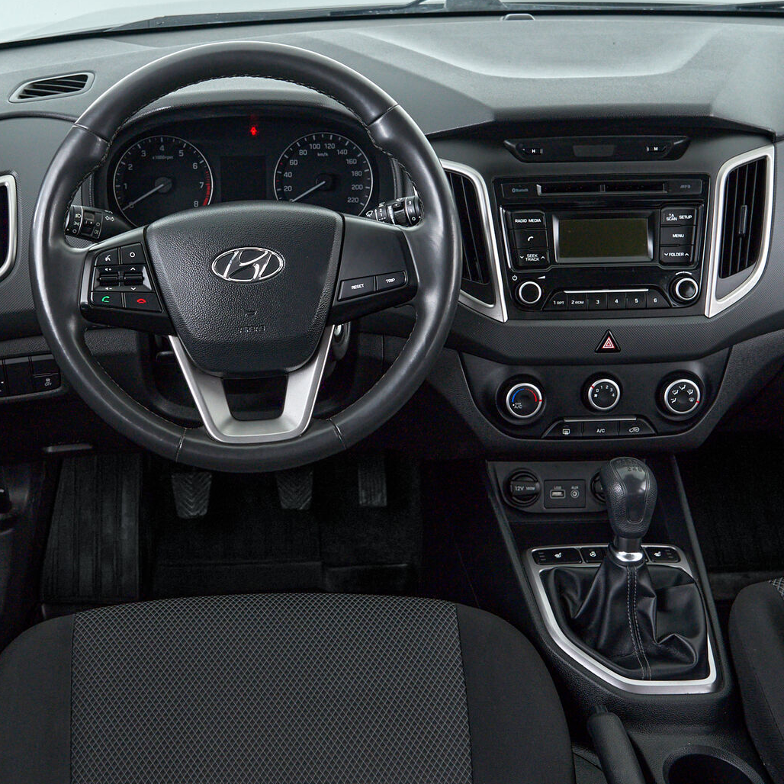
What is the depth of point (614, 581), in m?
0.962
